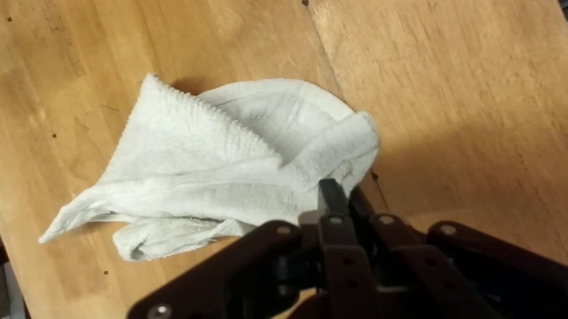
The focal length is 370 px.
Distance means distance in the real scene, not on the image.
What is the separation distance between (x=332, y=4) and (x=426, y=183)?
0.15m

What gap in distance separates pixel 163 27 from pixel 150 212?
0.17 metres

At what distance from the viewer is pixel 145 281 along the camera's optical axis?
1.255 ft

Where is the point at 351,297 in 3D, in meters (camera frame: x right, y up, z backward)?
(0.015, -0.031, -0.085)

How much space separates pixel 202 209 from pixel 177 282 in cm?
18.6

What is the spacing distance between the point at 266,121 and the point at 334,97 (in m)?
0.06

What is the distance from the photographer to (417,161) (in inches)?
10.80

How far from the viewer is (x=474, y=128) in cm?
25.9

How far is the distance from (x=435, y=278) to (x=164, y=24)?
12.60 inches

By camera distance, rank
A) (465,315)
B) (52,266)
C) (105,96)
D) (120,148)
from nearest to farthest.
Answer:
1. (465,315)
2. (120,148)
3. (105,96)
4. (52,266)

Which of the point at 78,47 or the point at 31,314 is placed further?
the point at 31,314

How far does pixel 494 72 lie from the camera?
250 millimetres

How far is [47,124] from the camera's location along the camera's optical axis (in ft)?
1.33

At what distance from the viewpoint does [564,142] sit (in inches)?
9.56

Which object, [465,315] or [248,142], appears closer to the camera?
[465,315]

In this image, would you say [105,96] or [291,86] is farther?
[105,96]

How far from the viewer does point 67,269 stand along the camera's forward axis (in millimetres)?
422

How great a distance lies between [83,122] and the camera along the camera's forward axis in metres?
0.39

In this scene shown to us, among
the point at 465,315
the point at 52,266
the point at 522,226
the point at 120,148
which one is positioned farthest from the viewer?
the point at 52,266

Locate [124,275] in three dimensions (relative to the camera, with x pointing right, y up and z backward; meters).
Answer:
(-0.169, -0.123, -0.392)

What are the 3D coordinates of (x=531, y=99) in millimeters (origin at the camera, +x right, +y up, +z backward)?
(159, 39, -246)

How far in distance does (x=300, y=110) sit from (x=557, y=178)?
177mm

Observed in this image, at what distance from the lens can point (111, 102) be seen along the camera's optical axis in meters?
0.37
